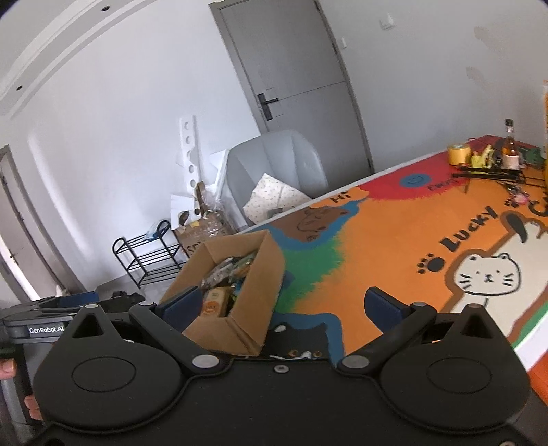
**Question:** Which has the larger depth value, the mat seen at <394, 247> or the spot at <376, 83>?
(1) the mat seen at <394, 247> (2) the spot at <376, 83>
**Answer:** 2

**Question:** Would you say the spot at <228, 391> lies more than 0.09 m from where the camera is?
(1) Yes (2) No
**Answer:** 2

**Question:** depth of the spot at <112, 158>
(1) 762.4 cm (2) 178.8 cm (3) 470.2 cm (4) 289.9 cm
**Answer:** 2

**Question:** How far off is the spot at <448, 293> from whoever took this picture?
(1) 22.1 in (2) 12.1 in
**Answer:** 2

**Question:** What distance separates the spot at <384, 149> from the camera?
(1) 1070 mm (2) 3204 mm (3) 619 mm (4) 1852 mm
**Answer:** 4

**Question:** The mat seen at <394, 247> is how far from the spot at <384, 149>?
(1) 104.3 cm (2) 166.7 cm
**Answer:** 2

